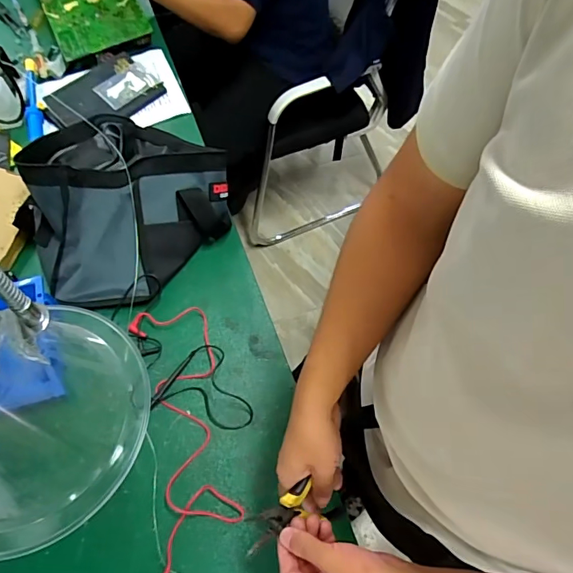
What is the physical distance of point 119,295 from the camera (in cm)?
71.9

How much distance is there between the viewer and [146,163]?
0.73m

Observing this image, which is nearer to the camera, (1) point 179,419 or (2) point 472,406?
(2) point 472,406

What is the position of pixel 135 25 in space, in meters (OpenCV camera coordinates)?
(-0.328, -0.555, 1.003)

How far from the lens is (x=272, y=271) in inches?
64.17

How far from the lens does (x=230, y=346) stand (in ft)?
2.30

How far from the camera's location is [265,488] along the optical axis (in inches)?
23.71

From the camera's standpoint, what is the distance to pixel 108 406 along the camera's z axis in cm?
35.1

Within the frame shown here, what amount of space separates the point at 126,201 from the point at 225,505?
511 mm

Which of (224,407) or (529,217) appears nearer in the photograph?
(529,217)

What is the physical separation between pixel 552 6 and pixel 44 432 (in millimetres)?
400

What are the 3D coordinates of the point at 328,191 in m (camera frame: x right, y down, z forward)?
(0.160, -0.370, 1.844)

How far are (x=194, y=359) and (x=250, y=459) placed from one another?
0.18 meters

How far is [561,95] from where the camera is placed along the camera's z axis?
21.2cm

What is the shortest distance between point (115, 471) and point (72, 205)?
51.9 centimetres

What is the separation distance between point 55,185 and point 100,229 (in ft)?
0.34

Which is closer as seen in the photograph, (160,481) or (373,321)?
(373,321)

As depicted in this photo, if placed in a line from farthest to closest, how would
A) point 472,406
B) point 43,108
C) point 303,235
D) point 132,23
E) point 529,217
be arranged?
point 303,235, point 132,23, point 43,108, point 472,406, point 529,217

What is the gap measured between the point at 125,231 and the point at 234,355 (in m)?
0.28

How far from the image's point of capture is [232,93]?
50.50 inches

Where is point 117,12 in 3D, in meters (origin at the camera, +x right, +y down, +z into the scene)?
(-0.374, -0.594, 1.020)

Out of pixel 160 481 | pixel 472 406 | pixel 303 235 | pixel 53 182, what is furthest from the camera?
pixel 303 235

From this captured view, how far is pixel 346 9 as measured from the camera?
1929 millimetres
